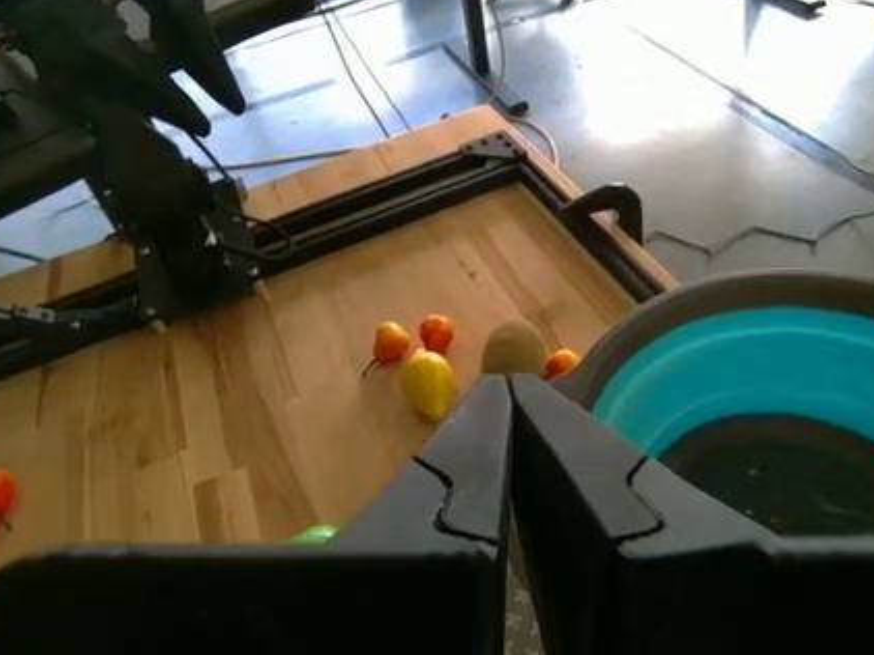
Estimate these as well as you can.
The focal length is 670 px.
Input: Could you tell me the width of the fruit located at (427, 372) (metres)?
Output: Around 0.043 metres, I'd say.
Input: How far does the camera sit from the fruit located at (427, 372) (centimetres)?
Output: Close to 53.6 centimetres.
